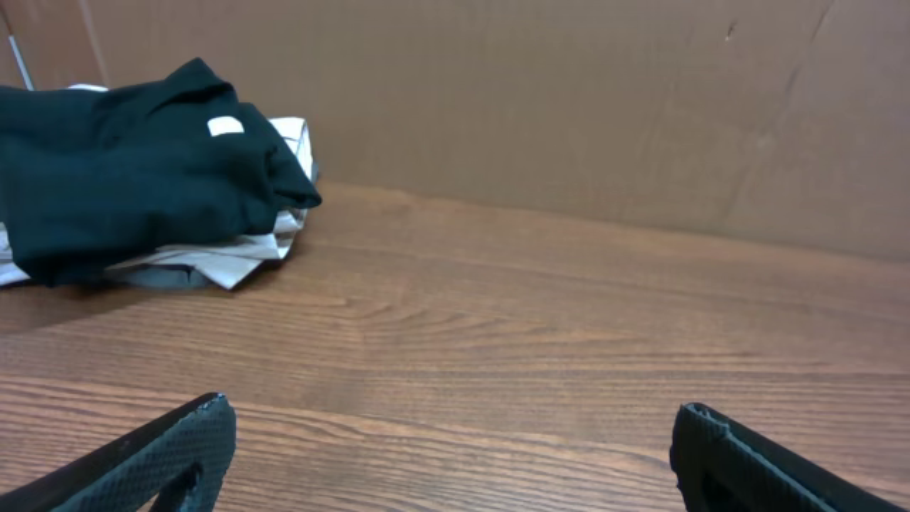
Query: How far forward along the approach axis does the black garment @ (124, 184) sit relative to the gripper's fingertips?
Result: 0.244 meters.
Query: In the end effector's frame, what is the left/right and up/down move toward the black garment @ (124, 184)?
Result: Left: 0.237 meters / down: 0.024 meters.
